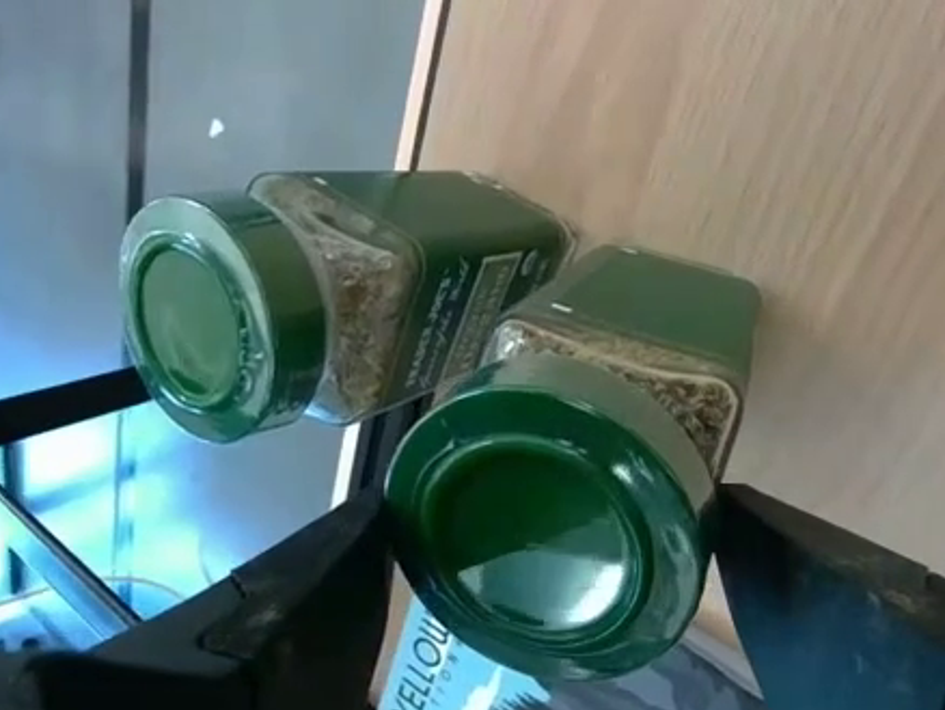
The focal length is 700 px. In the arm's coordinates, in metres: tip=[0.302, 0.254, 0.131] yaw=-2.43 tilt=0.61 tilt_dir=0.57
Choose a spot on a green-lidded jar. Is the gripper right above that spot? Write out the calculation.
Green-lidded jar: pixel (570, 495)
Where the gripper would land: (561, 515)
Gap right in the image ~ 0.011 m
Gap up in the image ~ 0.011 m
Image right, in the arm's axes = (cos(yaw), sin(yaw)) = (cos(-2.43), sin(-2.43)) = (-0.757, -0.653)
Image up, in the arm's axes = (-sin(yaw), cos(yaw)) = (0.653, -0.757)
Move = gap right * image right + gap up * image up = 0.011 * (-0.757, -0.653) + 0.011 * (0.653, -0.757) = (-0.001, -0.016) m
New position = tip + move = (0.302, 0.254) + (-0.001, -0.016) = (0.301, 0.238) m
Length of the move = sqrt((-0.001)**2 + (-0.016)**2) = 0.016 m
Lined up (within 0.02 m)? 0.016 < 0.02, so yes
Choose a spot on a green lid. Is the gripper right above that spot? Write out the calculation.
Green lid: pixel (544, 529)
Where the gripper would land: (561, 515)
Gap right in the image ~ 0.007 m (measured in the arm's xy plane; from this camera angle, the point appears left of the landing spot)
Gap up in the image ~ 0.006 m
Image right, in the arm's axes = (cos(yaw), sin(yaw)) = (cos(-2.43), sin(-2.43)) = (-0.757, -0.653)
Image up, in the arm's axes = (-sin(yaw), cos(yaw)) = (0.653, -0.757)
Move = gap right * image right + gap up * image up = 0.007 * (-0.757, -0.653) + 0.006 * (0.653, -0.757) = (-0.001, -0.009) m
New position = tip + move = (0.302, 0.254) + (-0.001, -0.009) = (0.301, 0.245) m
Length of the move = sqrt((-0.001)**2 + (-0.009)**2) = 0.009 m
Lined up (within 0.02 m)? 0.009 < 0.02, so yes
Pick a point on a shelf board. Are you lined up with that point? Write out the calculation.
Shelf board: pixel (881, 257)
Where the gripper would land: (561, 515)
Gap right in the image ~ 0.030 m
Gap up in the image ~ 0.035 m
Image right, in the arm's axes = (cos(yaw), sin(yaw)) = (cos(-2.43), sin(-2.43)) = (-0.757, -0.653)
Image up, in the arm's axes = (-sin(yaw), cos(yaw)) = (0.653, -0.757)
Move = gap right * image right + gap up * image up = 0.030 * (-0.757, -0.653) + 0.035 * (0.653, -0.757) = (0.000, -0.046) m
New position = tip + move = (0.302, 0.254) + (0.000, -0.046) = (0.302, 0.208) m
Length of the move = sqrt(0.000**2 + (-0.046)**2) = 0.046 m
Lined up (within 0.02 m)? 0.046 >= 0.02, so no
